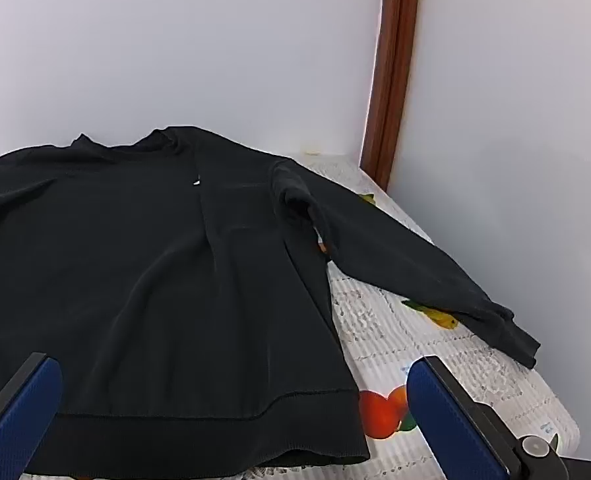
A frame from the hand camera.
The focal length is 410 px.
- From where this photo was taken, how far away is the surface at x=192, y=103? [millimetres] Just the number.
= 758
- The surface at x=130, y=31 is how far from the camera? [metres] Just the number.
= 0.632
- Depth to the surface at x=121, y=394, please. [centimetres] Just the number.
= 30.1
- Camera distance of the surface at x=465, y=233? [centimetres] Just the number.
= 68.6
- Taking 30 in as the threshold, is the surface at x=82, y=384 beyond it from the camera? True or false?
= False
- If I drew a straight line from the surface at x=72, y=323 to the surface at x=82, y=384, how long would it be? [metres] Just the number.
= 0.079
